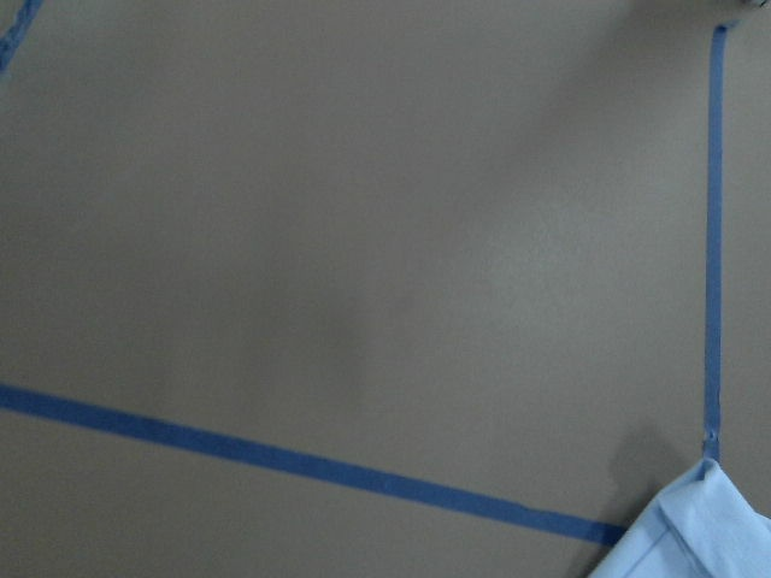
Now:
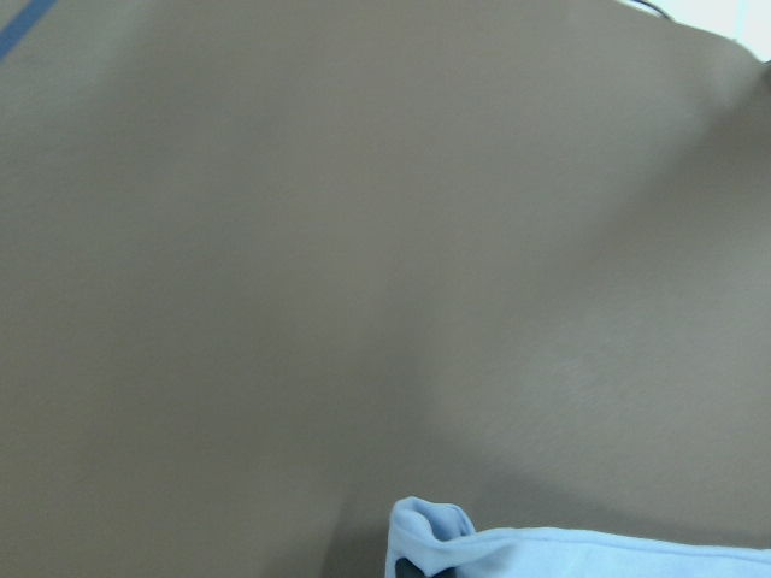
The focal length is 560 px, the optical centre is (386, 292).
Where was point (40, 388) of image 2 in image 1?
[169, 232]
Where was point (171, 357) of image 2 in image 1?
[262, 202]
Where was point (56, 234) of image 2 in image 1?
[150, 116]
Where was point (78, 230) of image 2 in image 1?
[167, 112]
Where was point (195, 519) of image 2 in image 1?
[306, 312]
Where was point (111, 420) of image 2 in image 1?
[229, 250]
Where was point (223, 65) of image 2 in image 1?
out of view
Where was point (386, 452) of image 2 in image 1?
[433, 256]
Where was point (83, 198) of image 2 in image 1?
[164, 86]
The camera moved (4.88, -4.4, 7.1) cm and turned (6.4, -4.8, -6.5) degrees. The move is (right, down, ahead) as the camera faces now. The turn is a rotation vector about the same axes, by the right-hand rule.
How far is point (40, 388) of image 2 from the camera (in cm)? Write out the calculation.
In image 1: (169, 232)
Lens distortion: small
Without the rotation = (169, 232) rotated by (-6.4, 4.8, 6.5) degrees = (227, 275)
Shift in x = 227 - 40 = 187 px
Pixels from centre = 227 - 386 = -159 px
Depth = (focal length · move right - pixels from centre · move ahead) / shift = (560 · 4.88 - (-159) · 7.1) / 187 = (2732.8 - (-1128.9)) / 187 = 3861.7 / 187 = 20.7 cm
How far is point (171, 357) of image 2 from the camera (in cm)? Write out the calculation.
In image 1: (262, 202)
Lens distortion: small
Without the rotation = (262, 202) rotated by (-6.4, 4.8, 6.5) degrees = (319, 256)
Shift in x = 319 - 171 = 148 px
Pixels from centre = 319 - 386 = -67 px
Depth = (focal length · move right - pixels from centre · move ahead) / shift = (560 · 4.88 - (-67) · 7.1) / 148 = (2732.8 - (-475.7)) / 148 = 3208.5 / 148 = 21.7 cm
